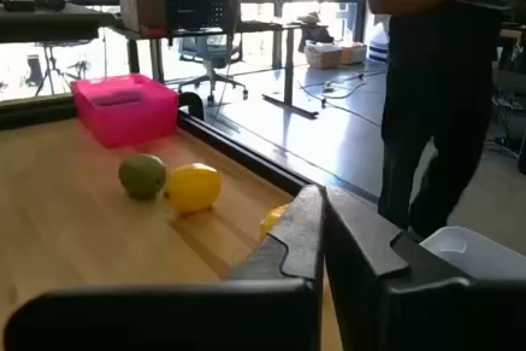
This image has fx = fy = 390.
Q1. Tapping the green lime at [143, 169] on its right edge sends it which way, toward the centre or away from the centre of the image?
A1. away from the centre

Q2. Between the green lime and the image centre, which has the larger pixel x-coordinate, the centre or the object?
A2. the centre

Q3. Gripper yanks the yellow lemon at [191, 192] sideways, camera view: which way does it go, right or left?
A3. right

